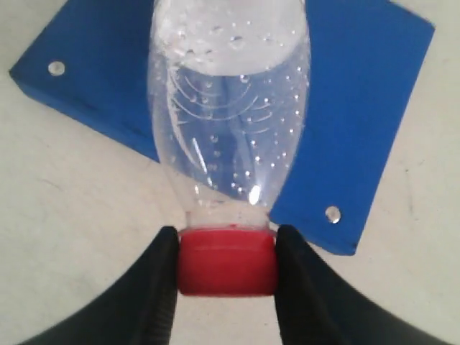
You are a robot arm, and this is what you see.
Operator: To focus on the red cap located at [224, 262] instead of the blue binder, should a photographer set the lens farther or nearer?
Robot: Nearer
Operator: If you crop this photo a little at a time from the top edge, which of the silver rivet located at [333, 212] or the blue binder gets cut off first?
Robot: The blue binder
Operator: Applying a synthetic depth-of-field filter focused right near the lens, which would lose less detail, the red cap located at [224, 262] or the blue binder?
Robot: The red cap
Operator: Should a gripper that must stay clear of the silver rivet avoid moving right from the red cap located at [224, 262], as seen by the camera?
Robot: Yes
Operator: Is the list [the red cap located at [224, 262], the blue binder] already sorted by image x from smallest to largest, with x growing rightward?
Robot: Yes
